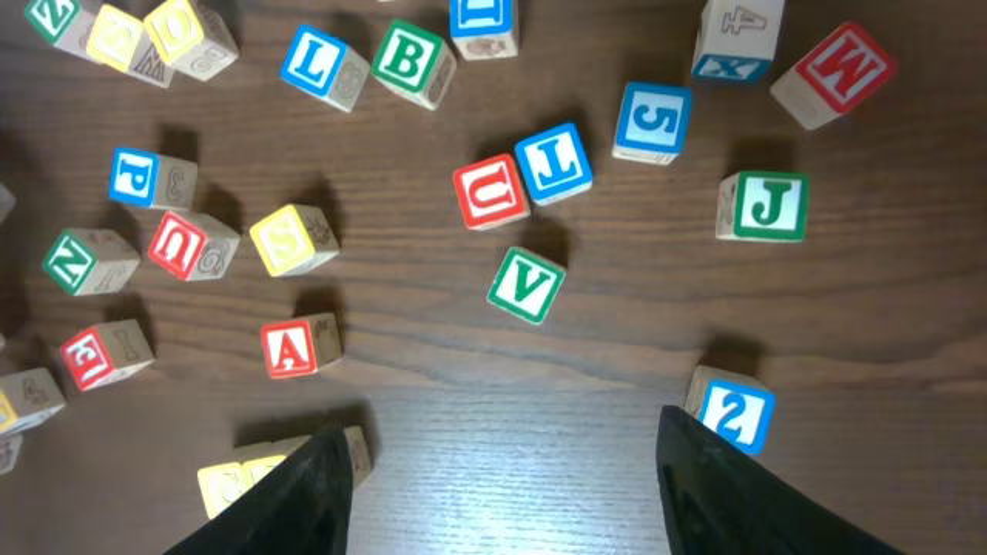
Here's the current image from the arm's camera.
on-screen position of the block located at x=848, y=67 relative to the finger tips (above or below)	Above
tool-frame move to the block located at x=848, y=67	Right by 153 millimetres, up by 64 millimetres, forward by 160 millimetres
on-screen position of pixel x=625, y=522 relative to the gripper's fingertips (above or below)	Below
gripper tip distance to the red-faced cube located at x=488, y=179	170 millimetres
